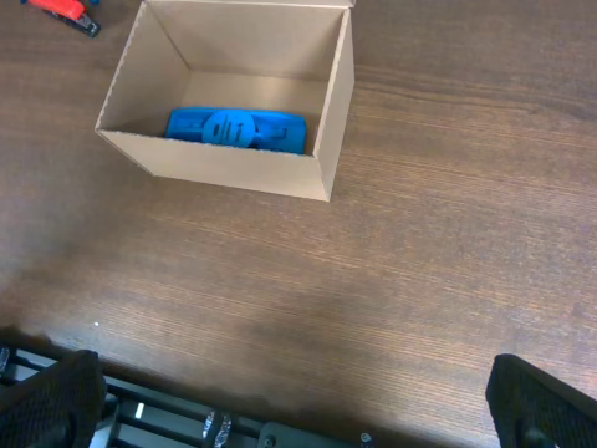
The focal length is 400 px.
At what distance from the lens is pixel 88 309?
40.3 centimetres

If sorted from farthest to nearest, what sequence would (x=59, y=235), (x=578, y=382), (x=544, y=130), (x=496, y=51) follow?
(x=59, y=235) → (x=496, y=51) → (x=544, y=130) → (x=578, y=382)

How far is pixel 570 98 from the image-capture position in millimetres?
379

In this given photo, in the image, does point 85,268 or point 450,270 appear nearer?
point 450,270

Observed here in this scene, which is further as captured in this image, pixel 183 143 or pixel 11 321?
pixel 11 321

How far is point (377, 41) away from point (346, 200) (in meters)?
0.18

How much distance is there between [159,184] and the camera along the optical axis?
0.43 meters

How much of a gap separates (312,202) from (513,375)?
1.034 ft

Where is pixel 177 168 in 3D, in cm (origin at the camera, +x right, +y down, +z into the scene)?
(-11.8, -5.4, 39.2)

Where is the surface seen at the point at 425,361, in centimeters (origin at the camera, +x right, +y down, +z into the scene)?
(10.8, 11.6, 34.0)

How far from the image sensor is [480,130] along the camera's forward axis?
15.19 inches

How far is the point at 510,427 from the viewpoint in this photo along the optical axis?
8.6cm

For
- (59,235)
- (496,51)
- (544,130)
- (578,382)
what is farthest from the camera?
(59,235)

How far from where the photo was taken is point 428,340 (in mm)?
344

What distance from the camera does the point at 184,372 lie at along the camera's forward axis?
0.37m

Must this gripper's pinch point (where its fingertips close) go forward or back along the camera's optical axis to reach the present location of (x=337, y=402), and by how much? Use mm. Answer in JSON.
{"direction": "forward", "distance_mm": 248}

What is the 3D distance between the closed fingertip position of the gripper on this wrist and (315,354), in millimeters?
274

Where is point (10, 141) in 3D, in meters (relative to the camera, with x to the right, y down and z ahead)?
(-0.344, -0.099, 0.476)

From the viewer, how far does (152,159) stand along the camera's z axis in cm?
38.0

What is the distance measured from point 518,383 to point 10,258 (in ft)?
1.65

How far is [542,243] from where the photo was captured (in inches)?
13.76

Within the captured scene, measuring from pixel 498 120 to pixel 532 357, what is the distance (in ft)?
0.71

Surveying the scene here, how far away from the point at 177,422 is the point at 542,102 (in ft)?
1.45

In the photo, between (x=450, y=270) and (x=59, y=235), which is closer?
(x=450, y=270)

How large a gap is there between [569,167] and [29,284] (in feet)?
1.79

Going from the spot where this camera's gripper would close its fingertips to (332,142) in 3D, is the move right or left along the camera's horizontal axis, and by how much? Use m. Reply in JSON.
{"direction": "right", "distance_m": 0.031}

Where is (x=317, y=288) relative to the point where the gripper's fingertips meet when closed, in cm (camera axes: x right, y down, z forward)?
(1.8, 2.4, 27.6)
